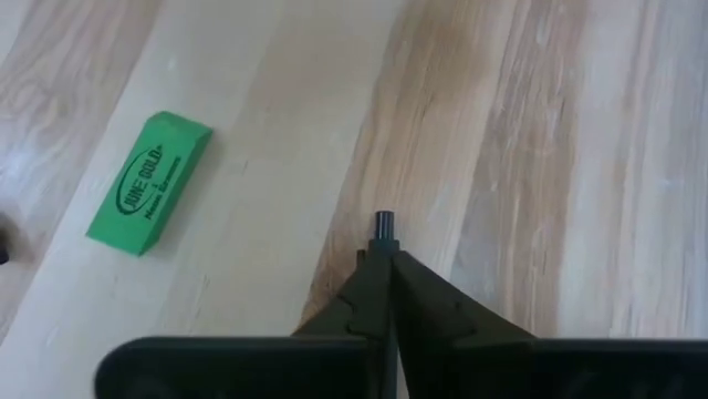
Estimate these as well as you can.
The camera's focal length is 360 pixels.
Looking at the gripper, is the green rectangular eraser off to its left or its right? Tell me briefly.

Confirmed: left.

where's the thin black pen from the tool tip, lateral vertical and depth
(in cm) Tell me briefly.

0.1 centimetres left, 0.6 centimetres up and 1.5 centimetres forward to get there.

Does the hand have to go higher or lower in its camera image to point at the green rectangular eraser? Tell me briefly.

Needs to go up.

